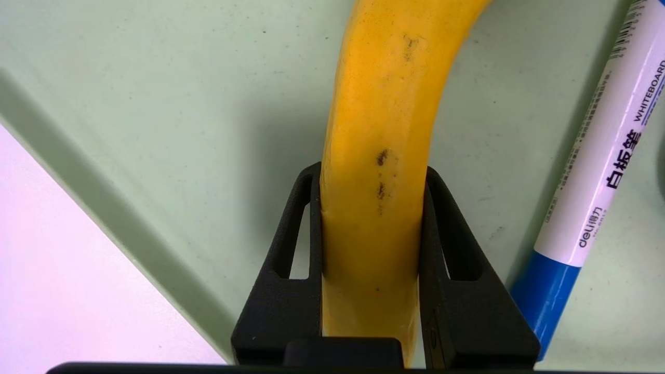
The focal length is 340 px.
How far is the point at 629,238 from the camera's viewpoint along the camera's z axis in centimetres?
12.3

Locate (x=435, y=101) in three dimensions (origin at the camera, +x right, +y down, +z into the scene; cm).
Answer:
(2.6, -2.3, 8.6)

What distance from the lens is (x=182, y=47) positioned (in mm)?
127

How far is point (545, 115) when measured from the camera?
4.70 inches

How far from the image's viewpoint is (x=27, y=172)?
0.144m

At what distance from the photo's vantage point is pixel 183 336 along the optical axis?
0.492ft

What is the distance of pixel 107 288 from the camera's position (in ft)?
0.491

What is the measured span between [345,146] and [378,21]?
0.100ft

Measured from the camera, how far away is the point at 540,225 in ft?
0.412

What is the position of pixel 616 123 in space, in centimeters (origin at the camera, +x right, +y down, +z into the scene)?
(8.8, -2.1, 10.4)

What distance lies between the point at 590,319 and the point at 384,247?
0.328 ft

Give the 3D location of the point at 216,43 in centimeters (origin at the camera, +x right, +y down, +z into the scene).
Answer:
(-4.4, -5.5, 12.6)

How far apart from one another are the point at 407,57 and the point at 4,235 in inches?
7.36

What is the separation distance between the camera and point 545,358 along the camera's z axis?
0.441ft

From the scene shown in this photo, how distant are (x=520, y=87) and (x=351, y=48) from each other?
0.232 ft

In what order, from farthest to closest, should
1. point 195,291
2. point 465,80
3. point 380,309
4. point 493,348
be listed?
point 195,291 → point 465,80 → point 380,309 → point 493,348

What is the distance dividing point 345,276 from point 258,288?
1.13 inches

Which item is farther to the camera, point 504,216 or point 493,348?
point 504,216

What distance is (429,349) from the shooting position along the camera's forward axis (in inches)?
3.26

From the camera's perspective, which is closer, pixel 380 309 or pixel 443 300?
pixel 443 300

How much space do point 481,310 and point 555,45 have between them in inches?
3.86

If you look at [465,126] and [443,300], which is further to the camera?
[465,126]

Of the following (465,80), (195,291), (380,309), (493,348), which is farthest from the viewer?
(195,291)
